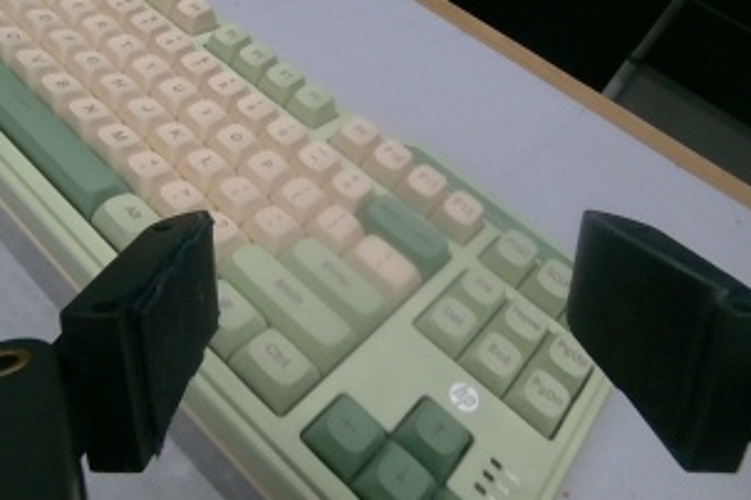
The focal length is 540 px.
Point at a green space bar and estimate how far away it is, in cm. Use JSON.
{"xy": [75, 172], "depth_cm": 18.6}
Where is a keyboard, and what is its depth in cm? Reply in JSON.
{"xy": [397, 392], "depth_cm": 16.9}
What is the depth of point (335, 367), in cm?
16.9
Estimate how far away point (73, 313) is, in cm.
6.6
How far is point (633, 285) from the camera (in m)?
0.084
